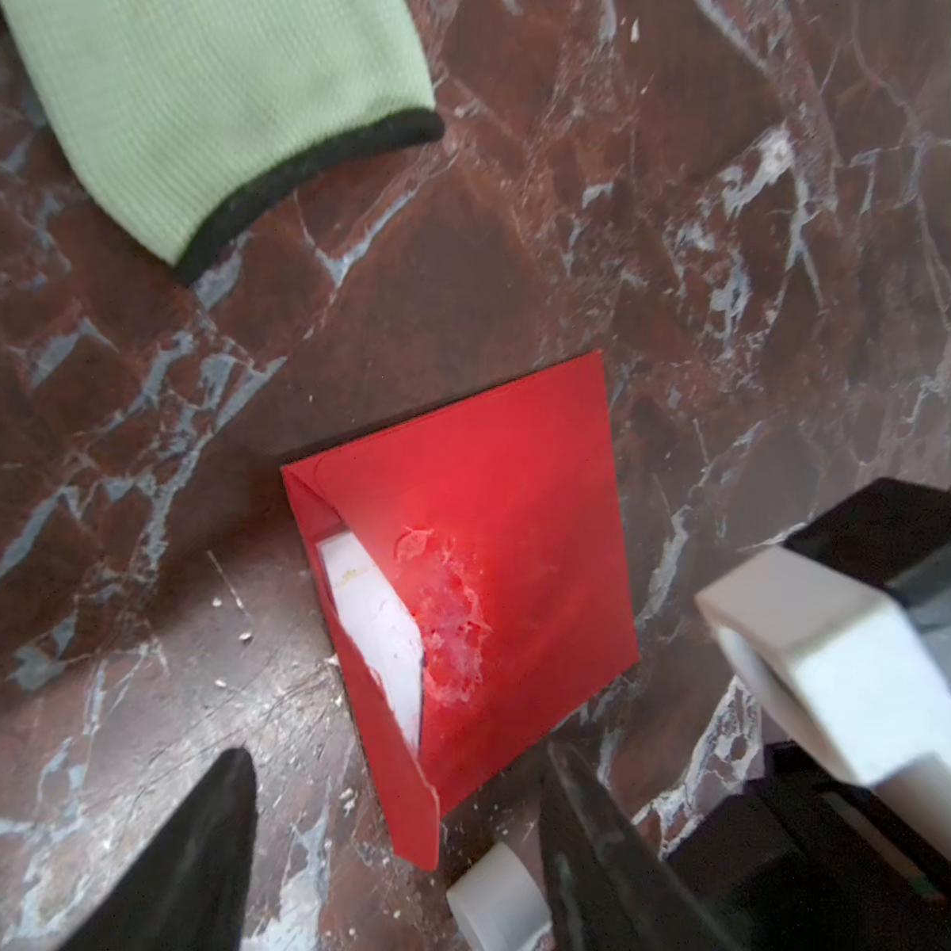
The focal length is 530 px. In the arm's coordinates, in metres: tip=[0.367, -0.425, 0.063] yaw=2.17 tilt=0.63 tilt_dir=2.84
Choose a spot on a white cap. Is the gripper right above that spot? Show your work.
White cap: at (498, 906)
Where the gripper would land: (306, 669)
Offset right in the image ≈ 0.052 m
Offset up in the image ≈ -0.073 m
Image right, in the arm's axes = (cos(yaw), sin(yaw)) = (cos(2.17), sin(2.17)) = (-0.564, 0.826)
Image up, in the arm's axes = (-sin(yaw), cos(yaw)) = (-0.826, -0.564)
Move = offset right × image right + offset up × image up = 0.052 × (-0.564, 0.826) + (-0.073) × (-0.826, -0.564) = (0.031, 0.084) m
New position = tip + move = (0.367, -0.425) + (0.031, 0.084) = (0.398, -0.341) m
Length of the move = √(0.031² + 0.084²) = 0.090 m
Lined up (within 0.02 m)? 0.090 ≥ 0.02, so no
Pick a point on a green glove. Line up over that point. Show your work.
Green glove: at (208, 101)
Where the gripper would land: (306, 669)
Offset right in the image ≈ -0.023 m
Offset up in the image ≈ 0.117 m
Image right, in the arm's axes = (cos(yaw), sin(yaw)) = (cos(2.17), sin(2.17)) = (-0.564, 0.826)
Image up, in the arm's axes = (-sin(yaw), cos(yaw)) = (-0.826, -0.564)
Move = offset right × image right + offset up × image up = -0.023 × (-0.564, 0.826) + 0.117 × (-0.826, -0.564) = (-0.084, -0.085) m
New position = tip + move = (0.367, -0.425) + (-0.084, -0.085) = (0.283, -0.510) m
Length of the move = √((-0.084)² + (-0.085)²) = 0.120 m
Lined up to begin with (within 0.02 m)? 0.120 ≥ 0.02, so no
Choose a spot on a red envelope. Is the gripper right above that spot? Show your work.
Red envelope: at (472, 497)
Where the gripper would land: (306, 669)
Offset right in the image ≈ 0.050 m
Offset up in the image ≈ 0.038 m
Image right, in the arm's axes = (cos(yaw), sin(yaw)) = (cos(2.17), sin(2.17)) = (-0.564, 0.826)
Image up, in the arm's axes = (-sin(yaw), cos(yaw)) = (-0.826, -0.564)
Move = offset right × image right + offset up × image up = 0.050 × (-0.564, 0.826) + 0.038 × (-0.826, -0.564) = (-0.060, 0.020) m
New position = tip + move = (0.367, -0.425) + (-0.060, 0.020) = (0.307, -0.405) m
Length of the move = √((-0.060)² + 0.020²) = 0.063 m
Lined up (within 0.02 m)? 0.063 ≥ 0.02, so no
